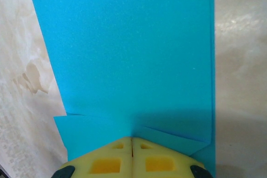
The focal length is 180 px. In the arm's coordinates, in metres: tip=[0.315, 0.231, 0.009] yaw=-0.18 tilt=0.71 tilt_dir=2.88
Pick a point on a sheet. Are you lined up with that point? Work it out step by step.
Sheet: pixel (130, 48)
Where the gripper would land if lowered vertically: (133, 145)
Error right in the picture ≈ -0.001 m
Error up in the picture ≈ 0.051 m
Picture right, in the arm's axes = (cos(yaw), sin(yaw)) = (cos(-0.18), sin(-0.18)) = (0.984, -0.179)
Picture up, in the arm's axes = (-sin(yaw), cos(yaw)) = (0.179, 0.984)
Move = error right * picture right + error up * picture up = -0.001 * (0.984, -0.179) + 0.051 * (0.179, 0.984) = (0.008, 0.050) m
Goal = tip + move = (0.315, 0.231) + (0.008, 0.050) = (0.323, 0.281) m
Length of the move = sqrt(0.008^2 + 0.050^2) = 0.051 m
Lined up (within 0.02 m)? 0.051 >= 0.02, so no
